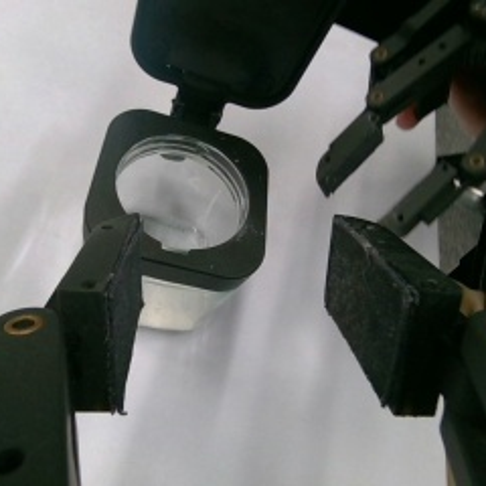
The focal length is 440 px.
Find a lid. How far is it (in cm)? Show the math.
Pixel: (225, 47)
Edge pixels: (134, 53), (314, 53)
Apparent size = 314 − 134 = 180 px
Real size ≈ 7.3 cm
Depth = focal length × real size ÷ apparent size = 440 × 7.3 ÷ 180 = 17.8 cm
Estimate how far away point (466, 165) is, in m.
0.171
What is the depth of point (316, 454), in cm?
23.1
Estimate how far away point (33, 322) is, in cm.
7.2
